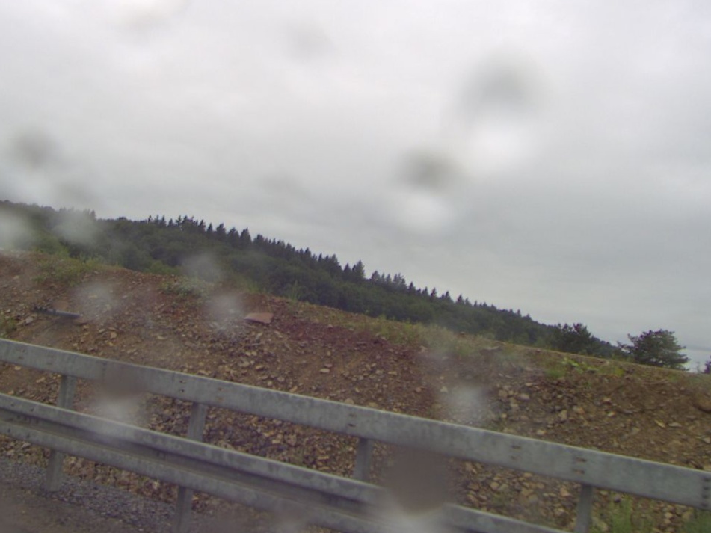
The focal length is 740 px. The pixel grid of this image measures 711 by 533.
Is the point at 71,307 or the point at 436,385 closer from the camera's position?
the point at 436,385

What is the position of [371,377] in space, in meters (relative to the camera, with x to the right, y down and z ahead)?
(0.25, 1.75, 12.03)

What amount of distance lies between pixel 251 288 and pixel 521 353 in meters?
5.79

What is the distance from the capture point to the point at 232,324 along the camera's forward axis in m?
13.9

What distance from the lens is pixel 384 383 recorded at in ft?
38.8

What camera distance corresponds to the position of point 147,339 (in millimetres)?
13572

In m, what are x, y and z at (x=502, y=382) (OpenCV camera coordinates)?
(2.24, 1.74, 11.69)

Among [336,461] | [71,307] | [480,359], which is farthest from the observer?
[71,307]

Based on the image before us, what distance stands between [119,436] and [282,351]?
10.5ft

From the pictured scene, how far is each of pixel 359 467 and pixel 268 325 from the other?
4.45 metres

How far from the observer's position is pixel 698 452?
9.78m

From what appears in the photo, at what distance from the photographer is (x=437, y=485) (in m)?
9.89

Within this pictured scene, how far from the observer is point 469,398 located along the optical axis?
11.5 m

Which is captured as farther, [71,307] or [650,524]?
[71,307]

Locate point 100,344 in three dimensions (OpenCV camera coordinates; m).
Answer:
(-4.92, 1.43, 13.71)

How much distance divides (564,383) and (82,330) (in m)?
9.05

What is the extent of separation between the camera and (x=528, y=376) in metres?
11.8

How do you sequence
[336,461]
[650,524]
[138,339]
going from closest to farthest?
[650,524], [336,461], [138,339]

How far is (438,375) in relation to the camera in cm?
1206

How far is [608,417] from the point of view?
35.0 feet

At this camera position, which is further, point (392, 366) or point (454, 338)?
point (454, 338)

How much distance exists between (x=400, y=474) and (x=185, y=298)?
699 centimetres

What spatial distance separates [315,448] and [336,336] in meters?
3.05
